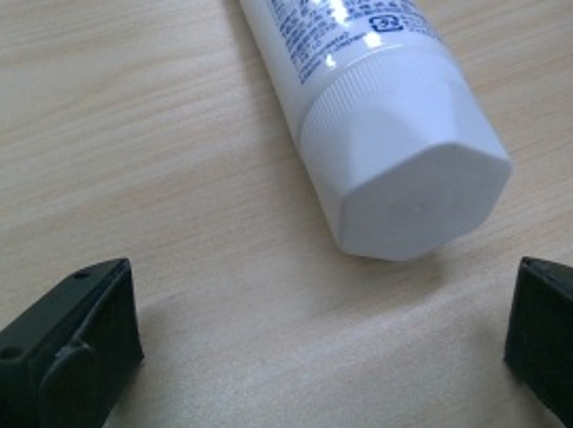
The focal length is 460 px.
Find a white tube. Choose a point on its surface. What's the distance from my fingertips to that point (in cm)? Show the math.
Where the fingertips would meet: at (317, 285), depth ≈ 11.4 cm
White tube: at (402, 151), depth ≈ 8.4 cm
Forward = object depth − fingertip depth = 8.4 − 11.4 = -3.0 cm
Right of the fingertips ≈ 1.3 cm
Down from the fingertips ≈ -2.6 cm
Distance = √(forward² + right² + down²) = √((-3.0)² + 1.3² + (-2.6)²) = 4.2 cm
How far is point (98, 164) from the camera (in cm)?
13.2
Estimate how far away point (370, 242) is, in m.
0.10
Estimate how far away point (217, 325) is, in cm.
11.2
